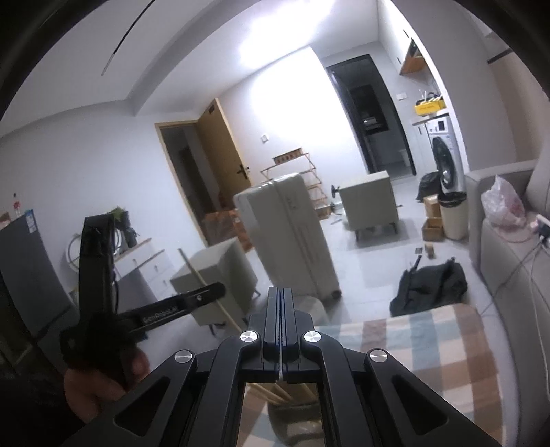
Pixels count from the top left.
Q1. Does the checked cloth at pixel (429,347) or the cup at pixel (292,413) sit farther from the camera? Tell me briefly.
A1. Looks like the checked cloth.

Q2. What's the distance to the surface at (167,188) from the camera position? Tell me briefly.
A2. Looks like 2.30 m.

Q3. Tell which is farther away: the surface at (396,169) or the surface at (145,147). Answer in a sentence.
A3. I'd go with the surface at (396,169).

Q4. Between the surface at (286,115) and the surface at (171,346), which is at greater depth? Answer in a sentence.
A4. That would be the surface at (286,115).

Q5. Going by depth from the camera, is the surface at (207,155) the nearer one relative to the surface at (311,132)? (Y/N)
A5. N

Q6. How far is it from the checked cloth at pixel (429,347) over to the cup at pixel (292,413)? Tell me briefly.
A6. About 0.33 m apart.

